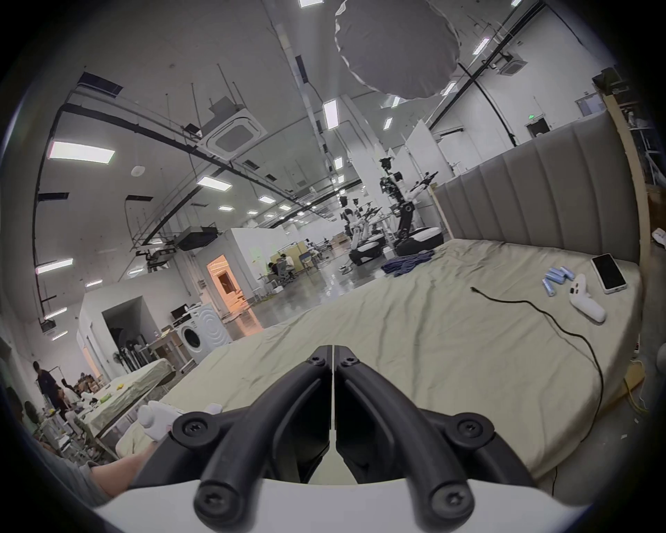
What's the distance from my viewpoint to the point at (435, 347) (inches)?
About 15.9 in from the camera.
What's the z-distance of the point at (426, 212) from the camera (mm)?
About 3842 mm from the camera.
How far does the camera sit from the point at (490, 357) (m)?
About 0.277 m.
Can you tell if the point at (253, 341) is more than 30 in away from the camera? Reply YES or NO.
YES.
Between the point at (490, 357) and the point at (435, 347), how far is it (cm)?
Approximately 14.4 cm.
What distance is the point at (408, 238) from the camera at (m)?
2.616 m, roughly.
